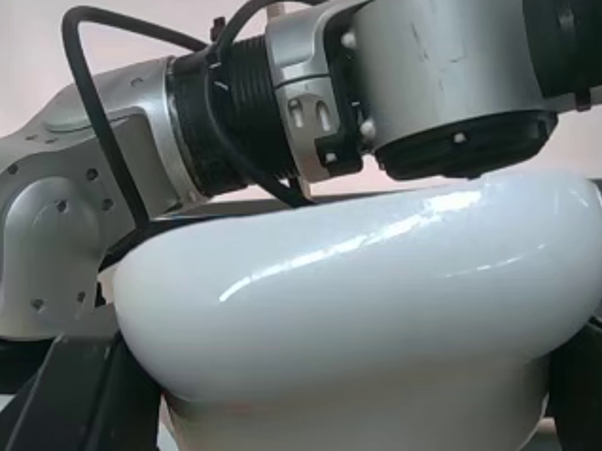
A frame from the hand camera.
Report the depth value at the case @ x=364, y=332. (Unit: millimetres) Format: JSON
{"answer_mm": 76}
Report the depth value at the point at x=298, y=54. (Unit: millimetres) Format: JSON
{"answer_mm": 262}
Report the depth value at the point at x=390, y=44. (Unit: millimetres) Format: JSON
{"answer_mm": 252}
